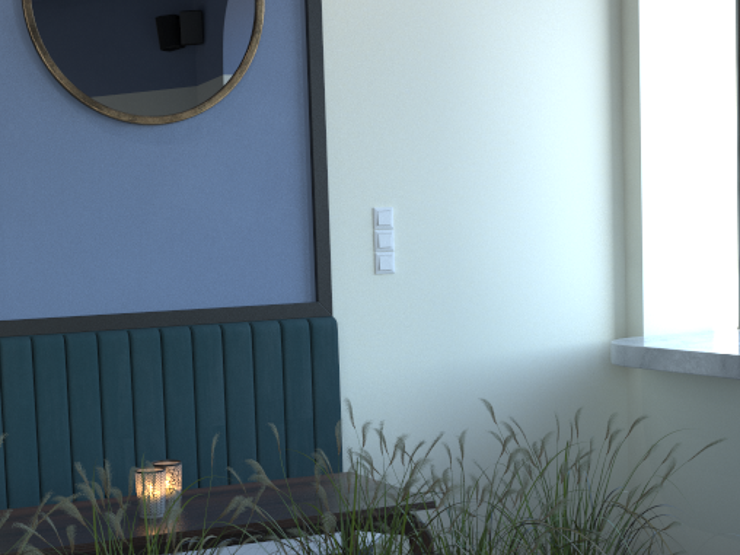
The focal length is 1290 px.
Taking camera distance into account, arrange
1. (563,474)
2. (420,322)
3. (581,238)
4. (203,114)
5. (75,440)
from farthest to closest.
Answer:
(581,238), (420,322), (203,114), (75,440), (563,474)

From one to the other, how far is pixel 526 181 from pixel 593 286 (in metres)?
0.51

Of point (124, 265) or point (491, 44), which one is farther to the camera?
point (491, 44)

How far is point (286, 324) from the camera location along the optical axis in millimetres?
4573

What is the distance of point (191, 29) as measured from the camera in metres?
4.47

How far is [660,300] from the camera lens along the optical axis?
5257mm

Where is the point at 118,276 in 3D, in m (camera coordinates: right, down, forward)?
(-0.86, -0.01, 4.37)

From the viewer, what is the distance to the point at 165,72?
4425mm

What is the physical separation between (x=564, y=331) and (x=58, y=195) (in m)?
2.07

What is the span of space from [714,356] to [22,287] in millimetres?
2308

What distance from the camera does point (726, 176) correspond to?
5390 millimetres

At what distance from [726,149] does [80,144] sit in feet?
8.59

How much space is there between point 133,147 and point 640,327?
7.05 ft

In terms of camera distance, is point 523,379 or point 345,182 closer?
point 345,182

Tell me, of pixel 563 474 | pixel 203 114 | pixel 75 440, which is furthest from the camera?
pixel 203 114

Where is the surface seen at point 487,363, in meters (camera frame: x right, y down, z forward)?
(0.45, 0.33, 5.03)

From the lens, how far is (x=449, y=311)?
16.2 feet

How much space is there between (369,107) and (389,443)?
1.24 meters

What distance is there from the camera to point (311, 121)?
15.3ft

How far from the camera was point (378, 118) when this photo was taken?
481cm

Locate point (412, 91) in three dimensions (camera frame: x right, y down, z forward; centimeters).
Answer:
(15, -69, 487)

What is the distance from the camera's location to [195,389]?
14.5ft

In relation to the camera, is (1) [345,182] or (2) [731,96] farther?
(2) [731,96]
